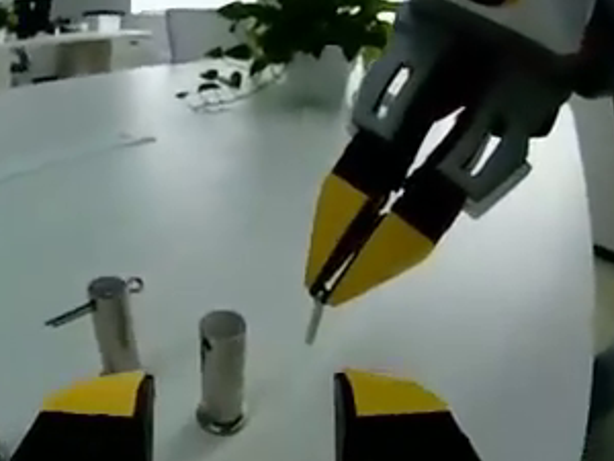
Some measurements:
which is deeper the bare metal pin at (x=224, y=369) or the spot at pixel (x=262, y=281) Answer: The spot at pixel (x=262, y=281)
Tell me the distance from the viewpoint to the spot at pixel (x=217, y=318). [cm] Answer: 17.4 cm
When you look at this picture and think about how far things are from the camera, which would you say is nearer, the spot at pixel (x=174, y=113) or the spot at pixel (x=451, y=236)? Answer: The spot at pixel (x=451, y=236)
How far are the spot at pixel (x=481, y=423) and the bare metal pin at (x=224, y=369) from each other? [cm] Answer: 14.7 cm
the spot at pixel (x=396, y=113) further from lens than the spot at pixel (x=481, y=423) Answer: No
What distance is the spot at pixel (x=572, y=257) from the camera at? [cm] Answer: 39.2 cm
